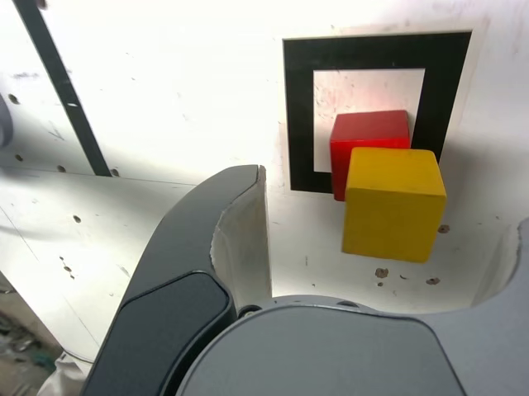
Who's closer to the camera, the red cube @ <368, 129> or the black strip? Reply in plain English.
The red cube is in front.
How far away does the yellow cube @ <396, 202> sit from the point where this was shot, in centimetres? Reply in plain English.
Around 13.7 cm.
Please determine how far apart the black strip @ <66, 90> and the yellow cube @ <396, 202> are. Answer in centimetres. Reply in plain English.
Looks like 25.9 cm.
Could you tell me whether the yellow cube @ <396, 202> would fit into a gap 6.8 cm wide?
yes
